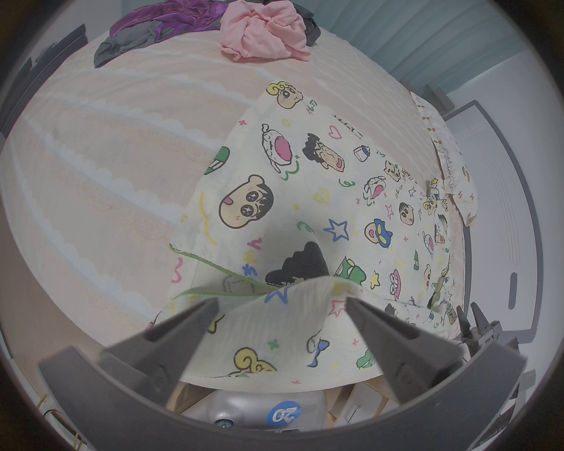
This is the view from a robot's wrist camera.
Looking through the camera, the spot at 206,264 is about 0.103m away.
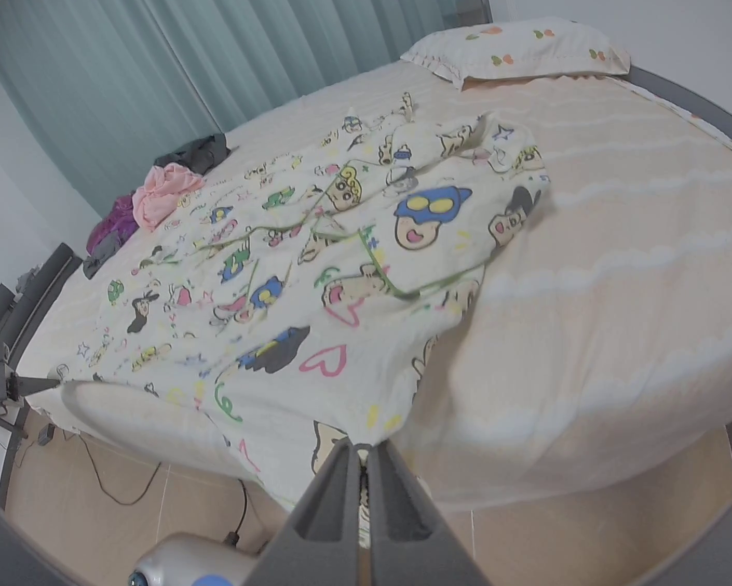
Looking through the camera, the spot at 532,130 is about 0.263m away.
